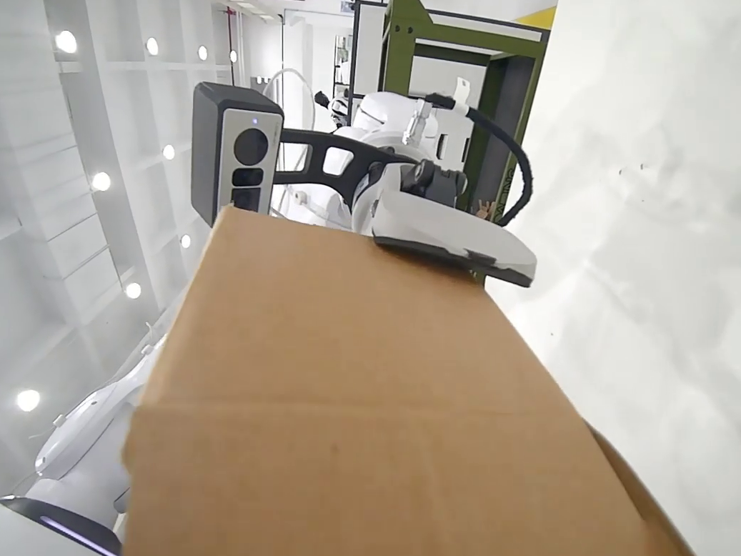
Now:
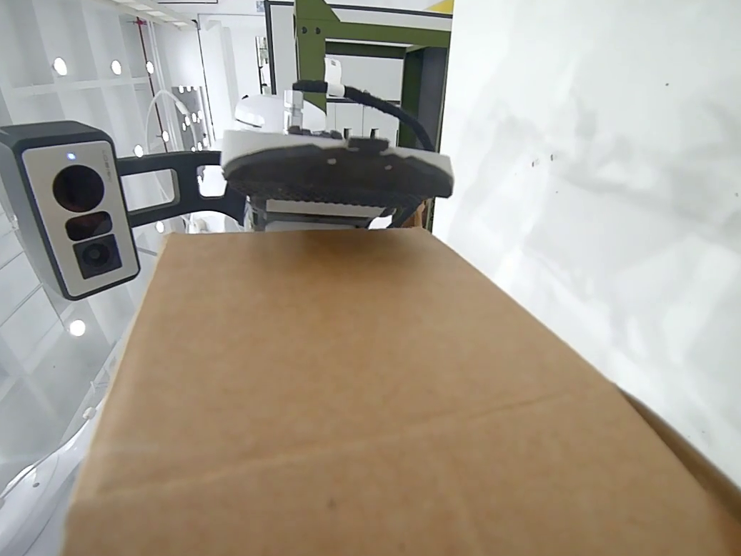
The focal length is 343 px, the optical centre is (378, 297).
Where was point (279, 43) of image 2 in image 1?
[364, 43]
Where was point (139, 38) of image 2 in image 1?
[227, 27]
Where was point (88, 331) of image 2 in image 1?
[142, 295]
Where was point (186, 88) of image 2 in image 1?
[263, 80]
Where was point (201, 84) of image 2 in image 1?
[278, 77]
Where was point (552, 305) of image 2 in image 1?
[615, 320]
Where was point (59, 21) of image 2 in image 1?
[157, 3]
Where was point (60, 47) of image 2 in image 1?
[154, 28]
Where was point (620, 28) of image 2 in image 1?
[723, 56]
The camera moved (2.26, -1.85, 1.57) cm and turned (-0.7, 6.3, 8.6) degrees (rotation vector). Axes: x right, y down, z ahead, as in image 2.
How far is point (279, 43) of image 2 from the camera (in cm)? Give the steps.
In image 1: (364, 43)
Lens distortion: too large to triangulate
Estimated depth ~ 121.4 cm
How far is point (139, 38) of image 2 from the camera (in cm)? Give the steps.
In image 1: (227, 27)
Lens distortion: too large to triangulate
Estimated depth ~ 519.4 cm
